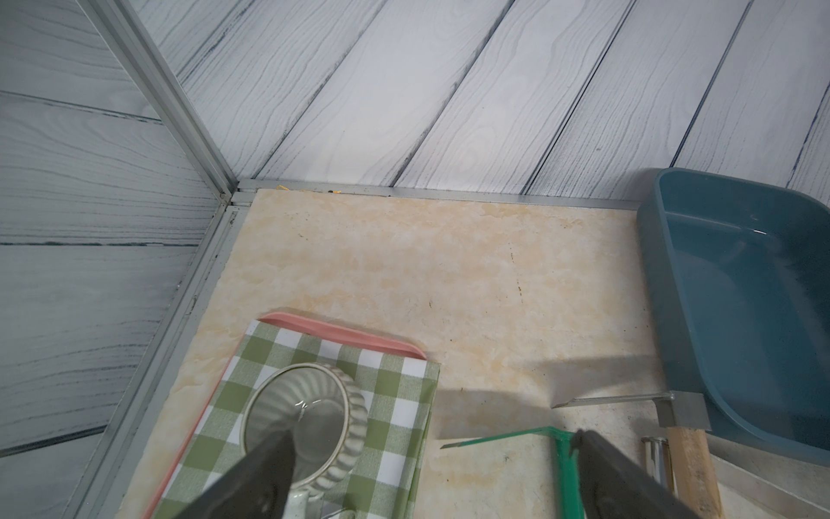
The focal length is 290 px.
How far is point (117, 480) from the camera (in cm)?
29.6
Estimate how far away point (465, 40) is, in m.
0.350
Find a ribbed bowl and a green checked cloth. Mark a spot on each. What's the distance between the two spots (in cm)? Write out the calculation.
Ribbed bowl: at (309, 398), depth ≈ 30.0 cm
Green checked cloth: at (396, 381), depth ≈ 31.1 cm
Difference across the image ≈ 9.0 cm
Depth difference = 31.1 - 30.0 = 1.1 cm
Distance = √(difference across the image² + depth difference²) = √(9.0² + 1.1²) = 9.1 cm
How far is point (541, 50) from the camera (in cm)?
35.8
